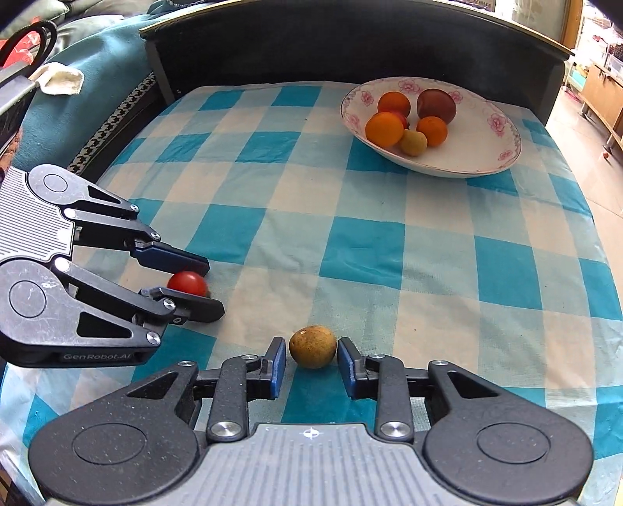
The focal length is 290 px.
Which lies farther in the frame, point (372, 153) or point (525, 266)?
point (372, 153)

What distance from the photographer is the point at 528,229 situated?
19.1 centimetres

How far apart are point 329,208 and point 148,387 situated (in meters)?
0.19

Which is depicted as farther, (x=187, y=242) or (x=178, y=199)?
(x=178, y=199)

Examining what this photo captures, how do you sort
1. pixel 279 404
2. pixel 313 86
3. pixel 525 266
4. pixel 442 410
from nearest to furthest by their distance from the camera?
pixel 442 410 → pixel 279 404 → pixel 525 266 → pixel 313 86

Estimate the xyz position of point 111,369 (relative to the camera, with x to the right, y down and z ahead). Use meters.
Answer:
(-0.150, 0.071, 0.170)

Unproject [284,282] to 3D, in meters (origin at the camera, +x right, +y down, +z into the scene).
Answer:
(-0.018, 0.005, 0.195)

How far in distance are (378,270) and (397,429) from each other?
0.465 ft

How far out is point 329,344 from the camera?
0.14m

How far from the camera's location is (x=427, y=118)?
0.742ft

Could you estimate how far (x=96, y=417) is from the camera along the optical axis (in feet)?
0.16

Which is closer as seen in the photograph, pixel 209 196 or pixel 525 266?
pixel 525 266

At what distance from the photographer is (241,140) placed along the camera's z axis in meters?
0.28

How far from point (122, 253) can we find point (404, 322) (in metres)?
0.24

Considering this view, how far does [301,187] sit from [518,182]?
211mm

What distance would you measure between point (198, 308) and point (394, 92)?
0.26 meters

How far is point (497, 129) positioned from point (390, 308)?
23.1 centimetres

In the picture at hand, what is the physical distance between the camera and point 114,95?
31.1cm

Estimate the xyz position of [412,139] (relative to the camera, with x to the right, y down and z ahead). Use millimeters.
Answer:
(87, -116, 218)

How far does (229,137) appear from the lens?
290mm

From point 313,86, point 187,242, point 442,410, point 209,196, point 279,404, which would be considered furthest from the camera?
point 313,86

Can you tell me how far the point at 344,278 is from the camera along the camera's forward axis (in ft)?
0.63

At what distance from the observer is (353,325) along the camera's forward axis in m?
0.17
